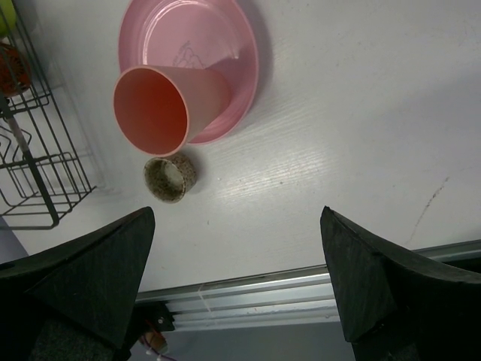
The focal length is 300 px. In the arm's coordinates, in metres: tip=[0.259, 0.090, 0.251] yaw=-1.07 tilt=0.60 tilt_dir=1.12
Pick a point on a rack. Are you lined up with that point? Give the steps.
Rack: at (46, 202)
Spot straight below the gripper: (317, 122)
Error right in the picture: about -0.362 m
Error up in the picture: about -0.121 m
Picture right, in the arm's axes = (cos(yaw), sin(yaw)) = (cos(-1.07), sin(-1.07)) = (0.480, -0.877)
Picture up, in the arm's axes = (-sin(yaw), cos(yaw)) = (0.877, 0.480)
Move = error right * picture right + error up * picture up = -0.362 * (0.480, -0.877) + (-0.121) * (0.877, 0.480) = (-0.280, 0.259) m
New position = tip + move = (0.259, 0.090) + (-0.280, 0.259) = (-0.021, 0.349) m
Length of the move = sqrt((-0.280)^2 + 0.259^2) = 0.381 m
Lined up (within 0.02 m)? 0.381 >= 0.02, so no
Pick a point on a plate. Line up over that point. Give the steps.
Plate: at (199, 34)
Spot straight below the gripper: (317, 122)
Error right in the picture: about -0.151 m
Error up in the picture: about 0.100 m
Picture right, in the arm's axes = (cos(yaw), sin(yaw)) = (cos(-1.07), sin(-1.07)) = (0.480, -0.877)
Picture up, in the arm's axes = (-sin(yaw), cos(yaw)) = (0.877, 0.480)
Move = error right * picture right + error up * picture up = -0.151 * (0.480, -0.877) + 0.100 * (0.877, 0.480) = (0.015, 0.180) m
New position = tip + move = (0.259, 0.090) + (0.015, 0.180) = (0.274, 0.270) m
Length of the move = sqrt(0.015^2 + 0.180^2) = 0.181 m
Lined up to begin with (within 0.02 m)? 0.181 >= 0.02, so no
